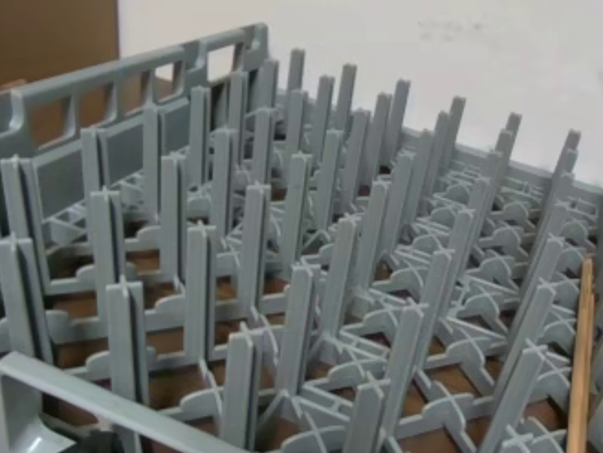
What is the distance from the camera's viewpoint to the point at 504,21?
53.9 centimetres

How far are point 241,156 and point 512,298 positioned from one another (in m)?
0.261

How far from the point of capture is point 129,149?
1.531 feet

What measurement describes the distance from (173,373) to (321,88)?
12.55 inches

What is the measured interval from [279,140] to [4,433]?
15.87 inches

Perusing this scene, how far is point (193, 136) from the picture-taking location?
0.502m

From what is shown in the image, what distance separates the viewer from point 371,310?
37.4 centimetres

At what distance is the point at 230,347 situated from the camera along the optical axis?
22.9cm

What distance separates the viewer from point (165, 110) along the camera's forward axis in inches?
19.37

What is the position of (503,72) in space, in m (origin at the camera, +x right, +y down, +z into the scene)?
(0.194, -0.148, 0.556)

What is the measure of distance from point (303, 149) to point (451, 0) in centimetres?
19.8

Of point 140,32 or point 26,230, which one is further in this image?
point 140,32

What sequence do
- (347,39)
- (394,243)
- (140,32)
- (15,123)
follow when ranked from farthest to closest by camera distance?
(140,32)
(347,39)
(394,243)
(15,123)

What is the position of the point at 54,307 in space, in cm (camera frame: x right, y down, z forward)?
(-13.9, 4.7, 36.2)

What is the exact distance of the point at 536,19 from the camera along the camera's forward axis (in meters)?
0.525

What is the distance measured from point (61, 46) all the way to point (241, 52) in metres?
0.216

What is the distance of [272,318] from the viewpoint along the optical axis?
1.208ft

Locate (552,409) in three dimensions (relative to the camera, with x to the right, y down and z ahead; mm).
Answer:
(145, 106, 323)

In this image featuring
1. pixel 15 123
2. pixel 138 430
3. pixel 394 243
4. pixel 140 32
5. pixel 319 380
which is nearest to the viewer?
pixel 138 430

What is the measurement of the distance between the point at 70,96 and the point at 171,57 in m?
0.104

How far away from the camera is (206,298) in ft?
1.014

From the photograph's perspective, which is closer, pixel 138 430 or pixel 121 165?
pixel 138 430
